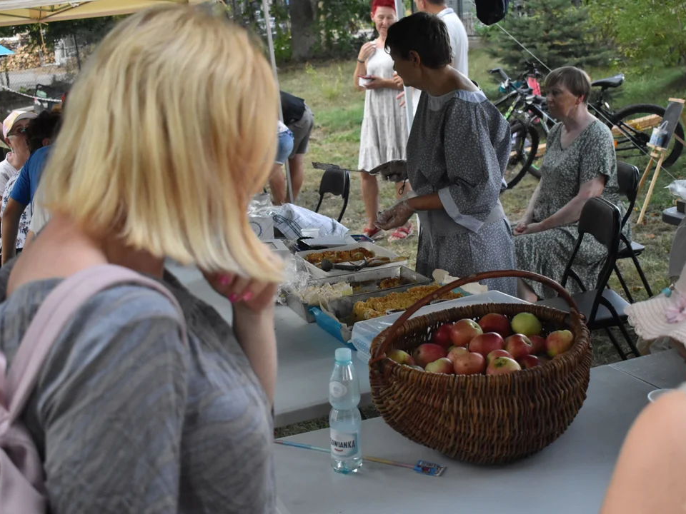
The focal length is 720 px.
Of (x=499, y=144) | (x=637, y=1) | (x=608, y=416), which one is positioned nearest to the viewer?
(x=608, y=416)

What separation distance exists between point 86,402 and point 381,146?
5467mm

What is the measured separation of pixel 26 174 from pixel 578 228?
2.86m

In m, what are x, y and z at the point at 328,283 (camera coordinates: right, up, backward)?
(-0.05, -0.10, -2.67)

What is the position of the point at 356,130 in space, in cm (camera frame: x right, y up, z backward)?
(20, 196, -1116)

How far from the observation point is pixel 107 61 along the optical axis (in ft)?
2.80

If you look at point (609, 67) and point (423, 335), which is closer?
point (423, 335)

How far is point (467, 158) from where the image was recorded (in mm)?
2661

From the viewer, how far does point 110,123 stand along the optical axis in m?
0.82

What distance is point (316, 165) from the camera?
3811 millimetres

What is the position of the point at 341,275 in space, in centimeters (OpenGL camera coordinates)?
(0, -7, -269)

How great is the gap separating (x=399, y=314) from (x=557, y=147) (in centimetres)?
231

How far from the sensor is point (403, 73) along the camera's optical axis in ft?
9.24

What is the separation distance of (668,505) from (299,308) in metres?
1.94

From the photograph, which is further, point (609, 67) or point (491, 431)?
point (609, 67)

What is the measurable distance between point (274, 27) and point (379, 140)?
6500mm

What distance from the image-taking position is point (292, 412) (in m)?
1.83

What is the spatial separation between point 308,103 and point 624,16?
207 inches

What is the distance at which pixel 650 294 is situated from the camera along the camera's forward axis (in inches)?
147

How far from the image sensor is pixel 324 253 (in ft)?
9.91

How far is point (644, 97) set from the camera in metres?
8.49

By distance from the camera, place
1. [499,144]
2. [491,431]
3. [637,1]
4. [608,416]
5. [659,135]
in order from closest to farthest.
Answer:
1. [491,431]
2. [608,416]
3. [499,144]
4. [659,135]
5. [637,1]

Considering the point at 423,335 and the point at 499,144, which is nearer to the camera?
the point at 423,335
